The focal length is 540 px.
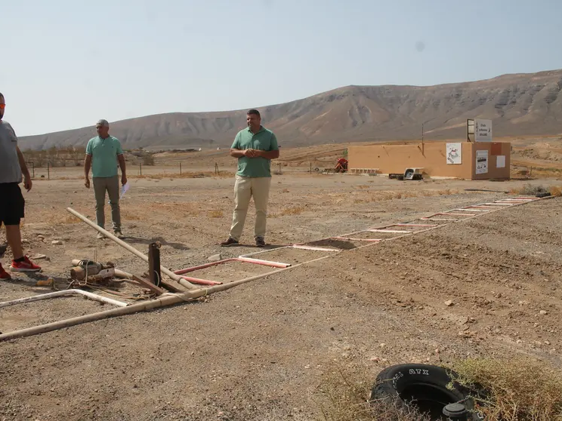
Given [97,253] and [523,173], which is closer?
[97,253]

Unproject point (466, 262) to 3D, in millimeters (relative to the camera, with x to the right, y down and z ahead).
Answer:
(2322, 657, 6754)

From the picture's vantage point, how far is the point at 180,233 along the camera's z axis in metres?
9.45

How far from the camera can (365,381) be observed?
3.27 m

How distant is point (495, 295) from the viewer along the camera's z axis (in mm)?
5555

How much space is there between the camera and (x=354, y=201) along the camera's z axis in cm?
1629

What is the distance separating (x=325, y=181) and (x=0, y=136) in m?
25.8

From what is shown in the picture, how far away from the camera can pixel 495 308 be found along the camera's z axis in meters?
5.18

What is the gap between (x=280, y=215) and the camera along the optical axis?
12.3 meters

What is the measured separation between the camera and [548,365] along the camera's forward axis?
3778mm

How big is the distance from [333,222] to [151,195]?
34.5ft

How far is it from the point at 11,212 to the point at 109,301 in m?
1.96

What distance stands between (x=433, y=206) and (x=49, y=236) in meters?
9.43

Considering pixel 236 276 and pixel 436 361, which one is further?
pixel 236 276

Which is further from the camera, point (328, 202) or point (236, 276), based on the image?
point (328, 202)

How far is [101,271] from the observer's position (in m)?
5.57

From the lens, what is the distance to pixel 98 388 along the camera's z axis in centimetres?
319

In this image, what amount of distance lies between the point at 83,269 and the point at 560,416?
14.6 ft

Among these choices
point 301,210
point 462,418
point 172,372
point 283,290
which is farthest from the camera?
point 301,210

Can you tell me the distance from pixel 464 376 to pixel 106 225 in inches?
323

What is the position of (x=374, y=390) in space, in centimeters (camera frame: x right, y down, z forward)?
(53, 102, 304)

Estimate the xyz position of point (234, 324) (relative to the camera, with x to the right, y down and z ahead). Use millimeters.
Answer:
(-379, 927, 4393)

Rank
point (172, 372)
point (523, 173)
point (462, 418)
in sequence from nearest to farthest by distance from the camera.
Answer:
point (462, 418) < point (172, 372) < point (523, 173)
